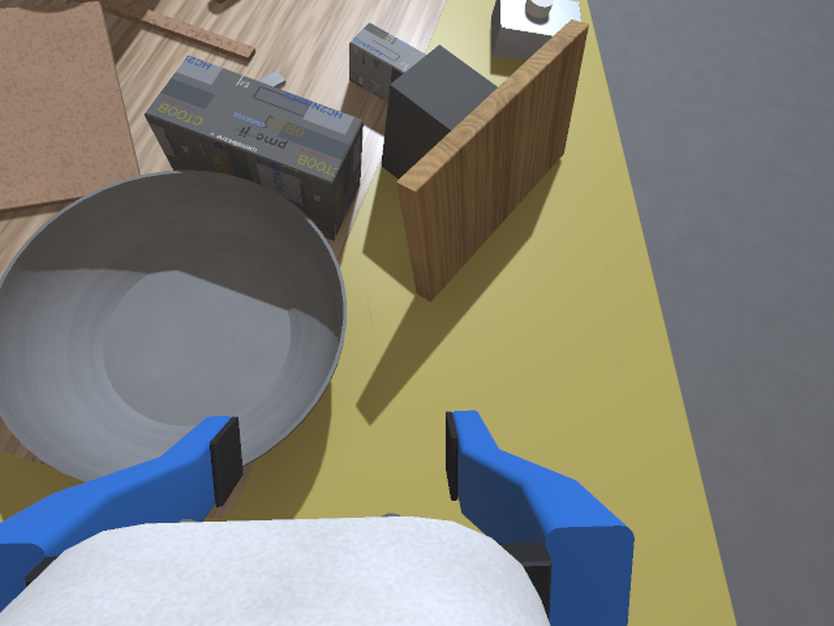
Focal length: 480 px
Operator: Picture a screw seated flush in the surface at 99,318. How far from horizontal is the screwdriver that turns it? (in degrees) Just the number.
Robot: 59
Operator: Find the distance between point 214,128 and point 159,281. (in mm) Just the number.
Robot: 88
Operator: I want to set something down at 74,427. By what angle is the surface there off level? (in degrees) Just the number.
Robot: 46
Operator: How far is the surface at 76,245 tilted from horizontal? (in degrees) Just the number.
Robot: 60
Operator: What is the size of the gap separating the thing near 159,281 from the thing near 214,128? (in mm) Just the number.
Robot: 5
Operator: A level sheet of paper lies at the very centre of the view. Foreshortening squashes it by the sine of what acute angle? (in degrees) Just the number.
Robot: 68
